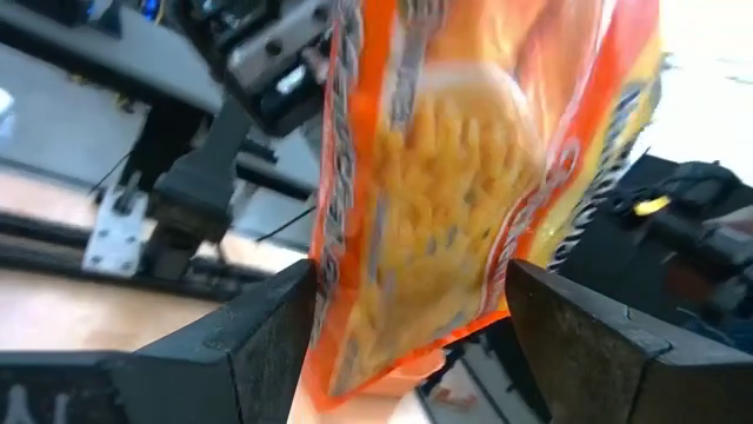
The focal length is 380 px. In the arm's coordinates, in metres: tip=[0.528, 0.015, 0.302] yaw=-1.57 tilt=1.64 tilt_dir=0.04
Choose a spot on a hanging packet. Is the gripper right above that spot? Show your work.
Hanging packet: pixel (472, 177)
Spot straight below the gripper: (414, 282)
Error right in the picture ≈ -0.005 m (measured parallel to the ground, though from here the point appears right of the landing spot)
Error up in the picture ≈ -0.009 m (measured parallel to the ground, though from here the point appears above the landing spot)
Picture right, in the arm's axes = (cos(yaw), sin(yaw)) = (cos(-1.57), sin(-1.57)) = (0.001, -1.000)
Picture up, in the arm's axes = (-sin(yaw), cos(yaw)) = (1.000, 0.001)
Move = error right × picture right + error up × picture up = -0.005 × (0.001, -1.000) + (-0.009) × (1.000, 0.001) = (-0.009, 0.005) m
Target = tip + move = (0.528, 0.015) + (-0.009, 0.005) = (0.519, 0.020) m
Distance to move = √((-0.009)² + 0.005²) = 0.010 m
Lined up (within 0.02 m)? 0.010 < 0.02, so yes
